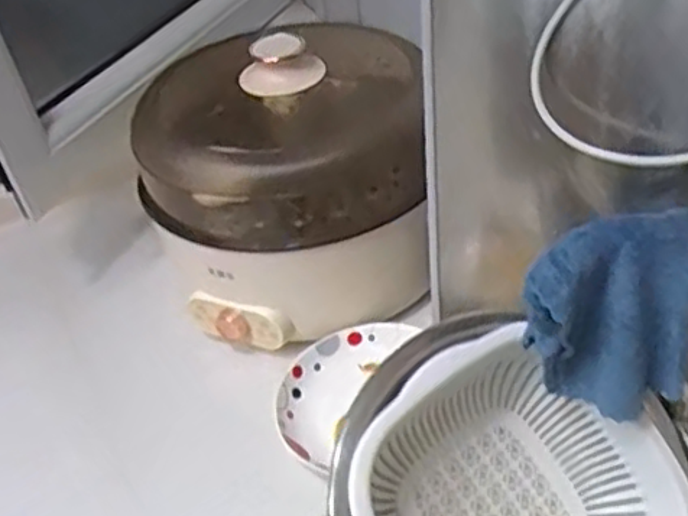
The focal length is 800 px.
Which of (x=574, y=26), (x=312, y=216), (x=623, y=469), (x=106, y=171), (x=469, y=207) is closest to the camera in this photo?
(x=574, y=26)

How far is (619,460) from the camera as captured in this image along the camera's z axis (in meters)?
0.655

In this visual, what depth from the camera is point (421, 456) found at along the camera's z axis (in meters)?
0.659

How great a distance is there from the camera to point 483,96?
2.773 ft

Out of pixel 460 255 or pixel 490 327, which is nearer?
pixel 490 327

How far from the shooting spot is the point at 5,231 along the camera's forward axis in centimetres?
108.1

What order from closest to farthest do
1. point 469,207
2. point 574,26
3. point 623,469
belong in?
point 574,26, point 623,469, point 469,207

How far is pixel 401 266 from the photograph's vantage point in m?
0.828

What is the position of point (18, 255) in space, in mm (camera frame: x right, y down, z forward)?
(-418, -4, 1104)

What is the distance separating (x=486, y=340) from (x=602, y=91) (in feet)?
0.705

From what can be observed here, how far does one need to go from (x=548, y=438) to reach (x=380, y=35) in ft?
1.715

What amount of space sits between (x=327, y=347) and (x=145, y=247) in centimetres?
32.9

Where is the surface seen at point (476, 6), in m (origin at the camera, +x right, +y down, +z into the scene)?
(0.129, -0.245, 0.775)

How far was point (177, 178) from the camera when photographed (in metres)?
0.806

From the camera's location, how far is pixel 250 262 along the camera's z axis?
3.003 ft

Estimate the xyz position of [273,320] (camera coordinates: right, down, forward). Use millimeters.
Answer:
(-69, 63, 828)

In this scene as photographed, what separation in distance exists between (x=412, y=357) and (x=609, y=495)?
214mm

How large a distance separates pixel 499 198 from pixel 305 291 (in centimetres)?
25.7

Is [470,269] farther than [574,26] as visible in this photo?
Yes

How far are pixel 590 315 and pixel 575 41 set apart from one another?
21.0cm

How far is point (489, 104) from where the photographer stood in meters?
0.857

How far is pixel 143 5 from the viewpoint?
126.8cm
